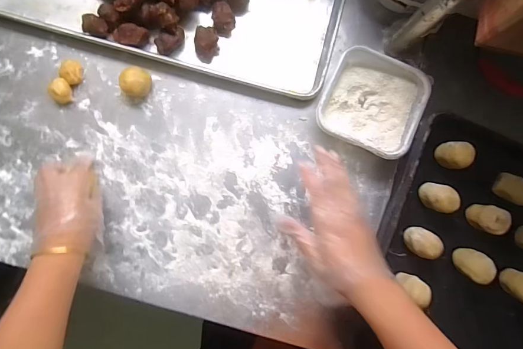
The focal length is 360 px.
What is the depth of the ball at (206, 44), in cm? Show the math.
Edge pixels: (206, 26), (207, 63)
Actual size: about 6.4 cm
Size in the image = sqrt((207 - 206)^2 + (63 - 26)^2) = 37 px
Distance = focal length * actual size / size in the image = 360 * 6.4 / 37 = 62.3 cm
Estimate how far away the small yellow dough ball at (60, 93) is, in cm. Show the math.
Edge pixels: (60, 77), (60, 105)
Actual size: about 4.7 cm
Size in the image = 105 - 77 = 28 px
Distance = focal length * actual size / size in the image = 360 * 4.7 / 28 = 60.4 cm
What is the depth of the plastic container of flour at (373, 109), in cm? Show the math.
Edge pixels: (329, 82), (419, 122)
Actual size: about 16.9 cm
Size in the image = sqrt((419 - 329)^2 + (122 - 82)^2) = 98 px
Distance = focal length * actual size / size in the image = 360 * 16.9 / 98 = 62.1 cm
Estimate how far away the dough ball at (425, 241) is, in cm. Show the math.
Edge pixels: (403, 232), (443, 254)
Actual size: about 6.8 cm
Size in the image = sqrt((443 - 403)^2 + (254 - 232)^2) = 46 px
Distance = focal length * actual size / size in the image = 360 * 6.8 / 46 = 53.2 cm
